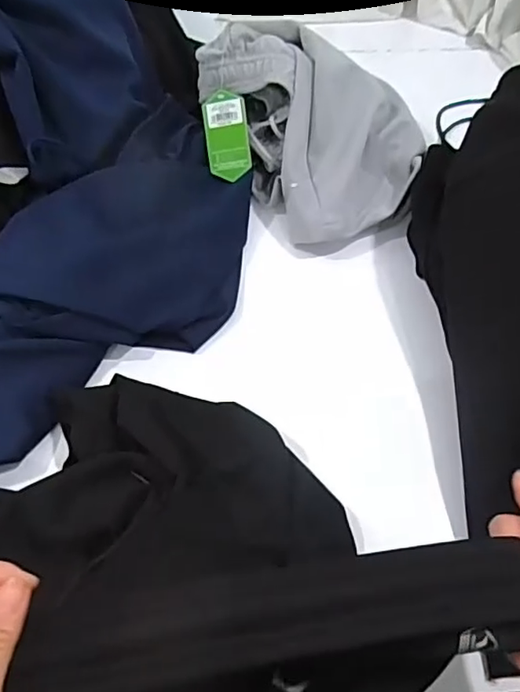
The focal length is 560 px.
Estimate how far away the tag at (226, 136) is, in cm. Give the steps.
Endpoints: (221, 90), (233, 183)
True size ≈ 10.6 cm
Size in the image = √((233 - 221)² + (183 - 90)²) = 94 px
Depth = focal length × true size / size in the image = 560 × 10.6 / 94 = 63.1 cm
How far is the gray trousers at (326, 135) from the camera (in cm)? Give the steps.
Endpoints: (231, 21), (367, 230)
True size ≈ 29.2 cm
Size in the image = √((367 - 231)² + (230 - 21)²) = 249 px
Depth = focal length × true size / size in the image = 560 × 29.2 / 249 = 65.7 cm
